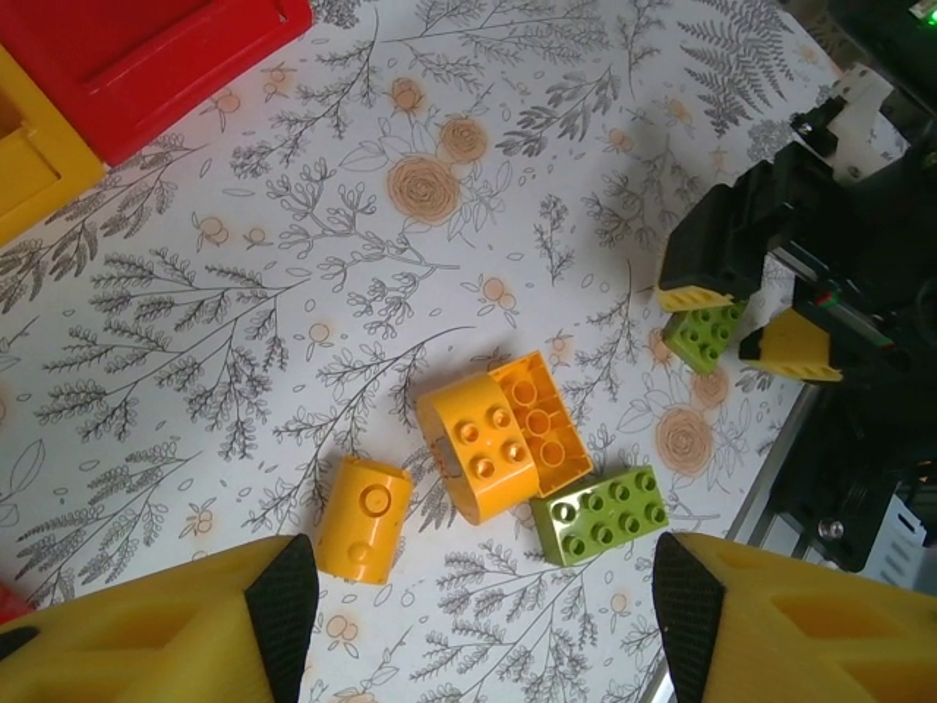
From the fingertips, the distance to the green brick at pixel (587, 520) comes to 19.4 centimetres.
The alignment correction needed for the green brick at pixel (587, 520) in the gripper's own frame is 5.3 centimetres to the right and 12.1 centimetres down.
